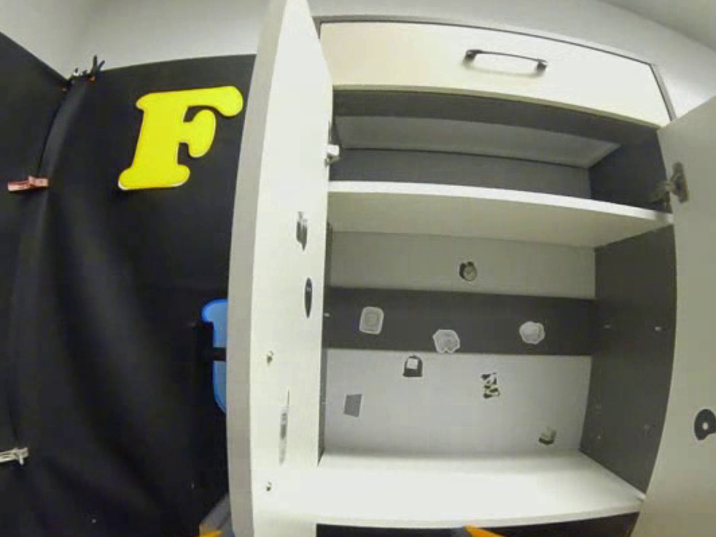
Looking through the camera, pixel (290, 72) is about 299 mm away.
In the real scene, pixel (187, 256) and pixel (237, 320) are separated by 736 mm, point to point.
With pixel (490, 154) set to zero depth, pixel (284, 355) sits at -433 mm.
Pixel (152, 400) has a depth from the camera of 835 mm.
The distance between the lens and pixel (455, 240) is 751 mm.
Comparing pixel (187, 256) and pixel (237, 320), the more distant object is pixel (187, 256).
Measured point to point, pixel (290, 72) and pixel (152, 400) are 836 mm apart.
